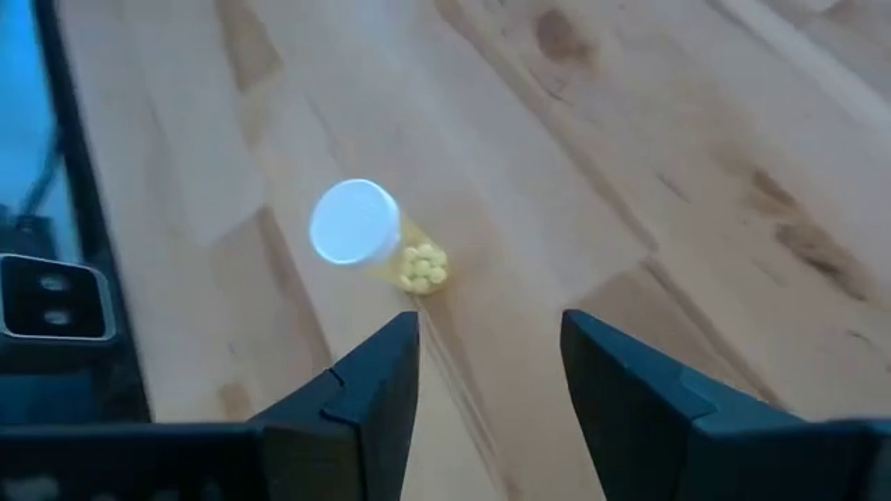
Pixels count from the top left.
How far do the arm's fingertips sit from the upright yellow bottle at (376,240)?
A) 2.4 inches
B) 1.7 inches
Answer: B
